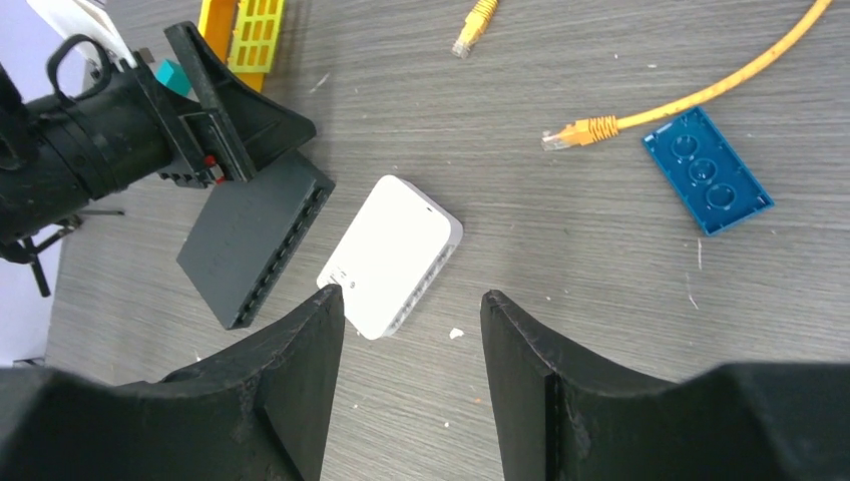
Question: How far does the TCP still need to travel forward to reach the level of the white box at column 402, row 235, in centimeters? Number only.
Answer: 11.4

